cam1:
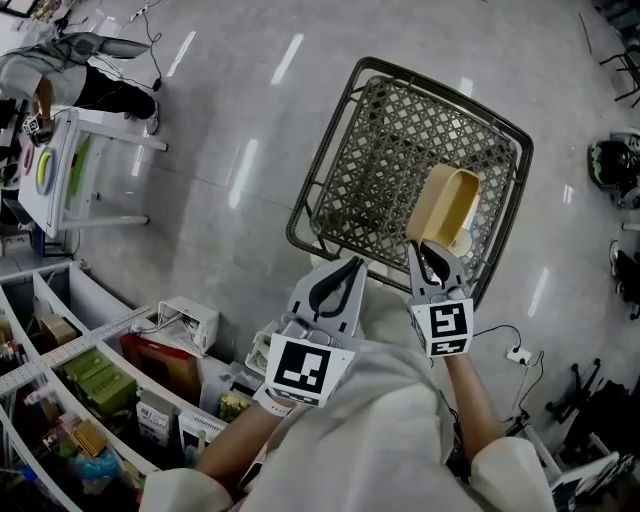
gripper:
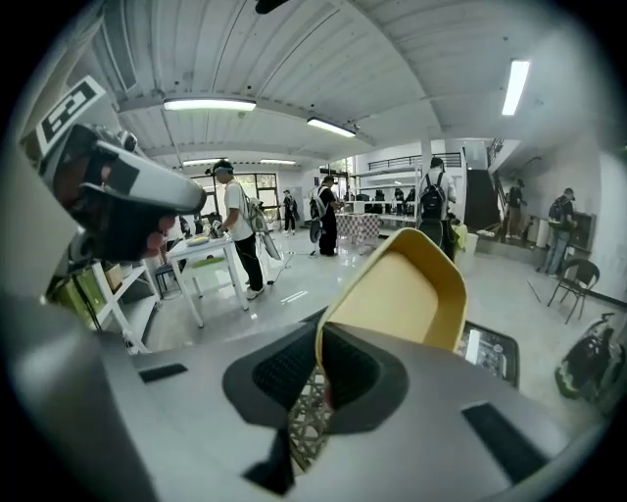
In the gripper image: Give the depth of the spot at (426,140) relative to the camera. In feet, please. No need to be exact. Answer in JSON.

{"estimate_ft": 9}

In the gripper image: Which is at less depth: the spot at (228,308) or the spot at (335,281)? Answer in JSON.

{"estimate": "spot at (228,308)"}

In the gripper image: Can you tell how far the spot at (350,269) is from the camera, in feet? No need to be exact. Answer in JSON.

{"estimate_ft": 8}

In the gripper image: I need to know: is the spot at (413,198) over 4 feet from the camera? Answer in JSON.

{"estimate": true}

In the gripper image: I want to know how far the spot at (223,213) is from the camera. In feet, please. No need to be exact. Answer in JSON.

{"estimate_ft": 16}

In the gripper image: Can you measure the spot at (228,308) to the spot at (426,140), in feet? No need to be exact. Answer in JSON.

{"estimate_ft": 17}

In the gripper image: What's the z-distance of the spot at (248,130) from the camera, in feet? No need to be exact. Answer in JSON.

{"estimate_ft": 9}

